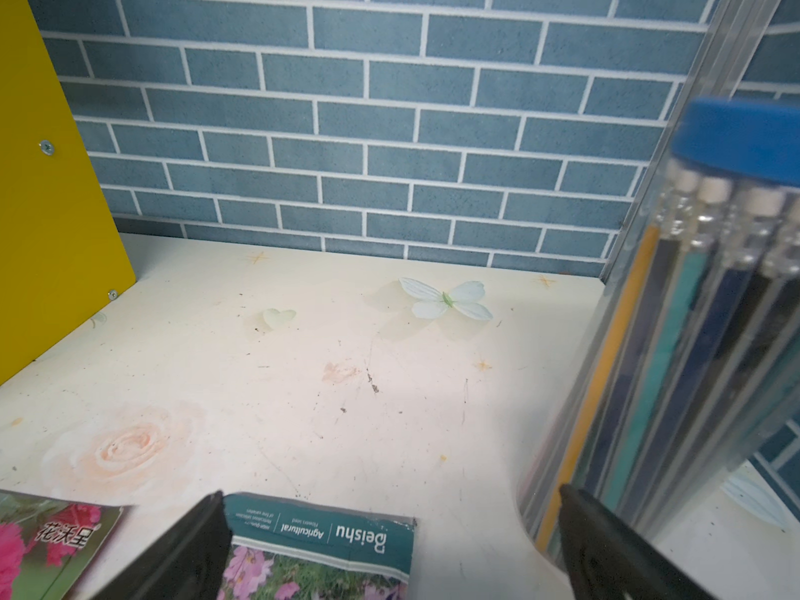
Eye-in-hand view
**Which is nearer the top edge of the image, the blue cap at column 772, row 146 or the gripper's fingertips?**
The blue cap at column 772, row 146 is nearer the top of the image than the gripper's fingertips.

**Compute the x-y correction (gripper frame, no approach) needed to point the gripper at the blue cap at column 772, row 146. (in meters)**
Go 0.093 m right and 0.085 m up.

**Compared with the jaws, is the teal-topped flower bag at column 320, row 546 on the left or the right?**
The answer is left.

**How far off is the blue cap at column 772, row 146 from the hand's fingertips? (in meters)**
About 0.129 m from the blue cap at column 772, row 146.

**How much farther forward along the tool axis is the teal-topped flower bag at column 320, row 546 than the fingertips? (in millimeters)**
49 mm in the pointing direction.

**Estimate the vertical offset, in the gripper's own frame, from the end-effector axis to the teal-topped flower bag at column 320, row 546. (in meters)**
Shift 0.102 m down.

